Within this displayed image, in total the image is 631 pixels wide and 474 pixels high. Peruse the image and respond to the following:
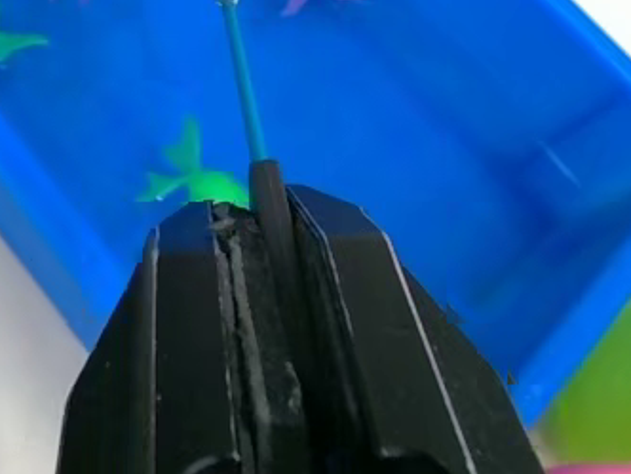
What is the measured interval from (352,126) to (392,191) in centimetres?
2.9

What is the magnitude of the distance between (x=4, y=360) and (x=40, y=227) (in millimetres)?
76

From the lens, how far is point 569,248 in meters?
0.287

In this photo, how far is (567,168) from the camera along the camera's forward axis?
0.963 ft

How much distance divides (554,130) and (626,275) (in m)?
0.074

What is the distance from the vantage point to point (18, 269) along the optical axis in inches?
9.02

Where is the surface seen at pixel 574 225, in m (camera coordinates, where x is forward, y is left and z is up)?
(0.296, -0.096, 0.005)

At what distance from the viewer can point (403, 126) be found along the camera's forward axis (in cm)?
29.9

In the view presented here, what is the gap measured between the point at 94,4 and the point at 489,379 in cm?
23.2

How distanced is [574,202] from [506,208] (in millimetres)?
24

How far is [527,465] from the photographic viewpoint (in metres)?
0.063

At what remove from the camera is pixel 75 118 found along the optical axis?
0.241 metres

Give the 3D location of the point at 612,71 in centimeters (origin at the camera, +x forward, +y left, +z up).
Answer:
(26.6, -10.0, 5.7)

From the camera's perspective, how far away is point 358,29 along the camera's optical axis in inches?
11.90

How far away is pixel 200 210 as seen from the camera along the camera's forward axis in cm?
8.6

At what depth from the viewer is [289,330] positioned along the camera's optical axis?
7.4 cm

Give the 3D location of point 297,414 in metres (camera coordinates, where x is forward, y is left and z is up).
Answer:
(0.064, 0.002, -0.015)
